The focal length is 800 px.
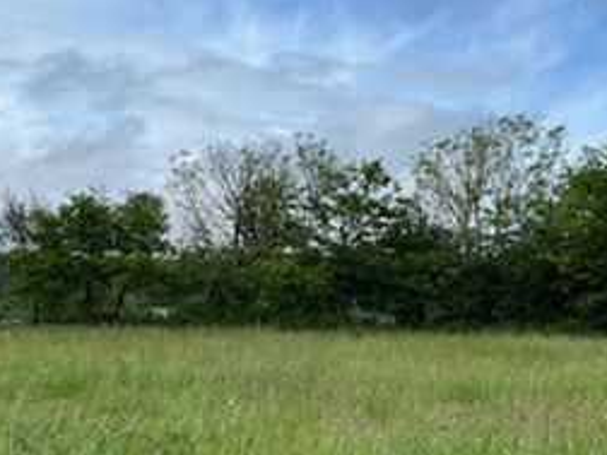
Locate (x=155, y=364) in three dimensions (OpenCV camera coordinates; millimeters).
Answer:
(-1928, 1808, 10282)

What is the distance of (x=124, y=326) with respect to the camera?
25620 mm

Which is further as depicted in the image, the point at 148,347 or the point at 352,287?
the point at 352,287

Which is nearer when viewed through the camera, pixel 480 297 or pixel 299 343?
pixel 299 343

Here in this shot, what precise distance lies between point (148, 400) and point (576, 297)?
24.1m

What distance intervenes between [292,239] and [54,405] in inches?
916

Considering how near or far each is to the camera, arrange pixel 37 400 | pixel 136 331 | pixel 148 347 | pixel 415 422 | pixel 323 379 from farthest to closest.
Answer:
pixel 136 331
pixel 148 347
pixel 323 379
pixel 37 400
pixel 415 422

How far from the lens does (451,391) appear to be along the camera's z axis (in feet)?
26.9

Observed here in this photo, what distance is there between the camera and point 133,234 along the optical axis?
30.0 metres

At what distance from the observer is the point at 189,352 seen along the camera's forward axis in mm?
12734

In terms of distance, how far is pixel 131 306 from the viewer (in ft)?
99.6

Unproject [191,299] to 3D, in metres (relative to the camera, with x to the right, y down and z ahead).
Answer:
(-4.17, 2.75, 29.54)

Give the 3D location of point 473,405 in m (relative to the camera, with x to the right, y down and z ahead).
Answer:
(1.56, 1.65, 7.27)

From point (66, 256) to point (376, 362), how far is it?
20262 mm

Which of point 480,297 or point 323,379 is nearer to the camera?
point 323,379

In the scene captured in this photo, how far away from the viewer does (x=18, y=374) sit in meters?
8.91

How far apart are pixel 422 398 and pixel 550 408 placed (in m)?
1.33

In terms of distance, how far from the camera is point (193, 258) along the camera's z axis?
2972 centimetres

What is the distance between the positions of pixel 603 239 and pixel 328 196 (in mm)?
9812

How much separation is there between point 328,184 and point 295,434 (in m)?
25.5

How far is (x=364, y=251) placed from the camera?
28.7 metres

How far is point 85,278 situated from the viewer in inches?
1157

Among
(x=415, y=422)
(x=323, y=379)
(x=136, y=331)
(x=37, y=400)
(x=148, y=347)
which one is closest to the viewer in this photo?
(x=415, y=422)
